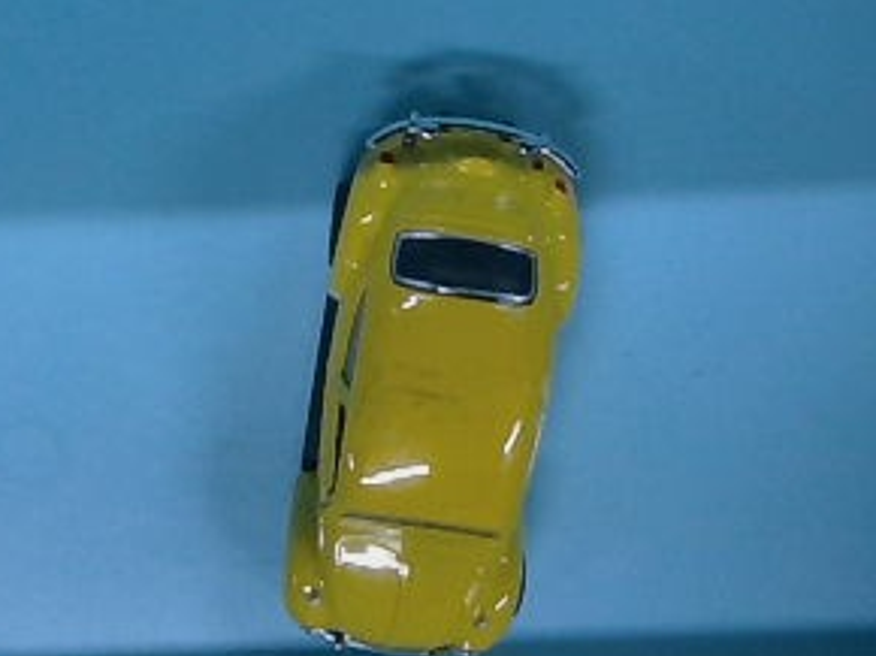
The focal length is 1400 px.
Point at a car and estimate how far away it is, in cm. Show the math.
Pixel: (457, 222)
Opposite edges: (398, 651), (474, 118)
Apparent span = √((474 − 398)² + (651 − 118)²) = 538 px
Real span ≈ 10.2 cm
Distance from the camera = focal length × real span ÷ apparent span = 1400 × 10.2 ÷ 538 = 26.5 cm
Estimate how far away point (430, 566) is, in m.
0.259
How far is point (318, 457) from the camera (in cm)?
27.4
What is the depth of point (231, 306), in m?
0.280
